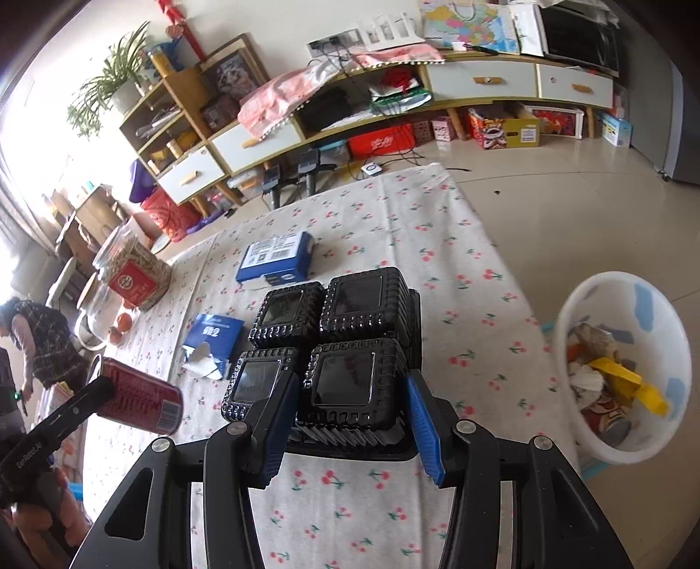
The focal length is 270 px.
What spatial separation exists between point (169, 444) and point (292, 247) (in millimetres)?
254

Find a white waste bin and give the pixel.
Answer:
(626, 372)

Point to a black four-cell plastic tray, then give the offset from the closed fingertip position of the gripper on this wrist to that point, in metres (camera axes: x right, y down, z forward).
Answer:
(341, 346), offset (-0.006, -0.018, 0.000)

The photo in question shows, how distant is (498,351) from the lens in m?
0.185

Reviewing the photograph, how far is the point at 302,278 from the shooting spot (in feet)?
0.942

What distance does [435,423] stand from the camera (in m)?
0.077

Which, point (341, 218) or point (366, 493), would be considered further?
point (341, 218)

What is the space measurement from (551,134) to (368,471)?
1.433 m

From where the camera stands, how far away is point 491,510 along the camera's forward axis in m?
0.042

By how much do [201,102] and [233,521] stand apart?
1.385 metres

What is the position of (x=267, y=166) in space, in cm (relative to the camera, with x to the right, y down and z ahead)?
(-37.9, -63.7, 105.0)

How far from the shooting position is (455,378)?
0.604ft

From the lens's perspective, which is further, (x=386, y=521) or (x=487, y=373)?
(x=487, y=373)

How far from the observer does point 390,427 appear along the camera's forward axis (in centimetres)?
9.8

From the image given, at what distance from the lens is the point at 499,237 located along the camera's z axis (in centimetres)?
61.7

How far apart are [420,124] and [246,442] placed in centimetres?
124.1

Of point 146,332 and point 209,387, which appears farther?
point 146,332

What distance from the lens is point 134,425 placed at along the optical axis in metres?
0.144

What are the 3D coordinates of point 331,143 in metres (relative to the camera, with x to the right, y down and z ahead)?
(-0.086, -0.707, 0.999)
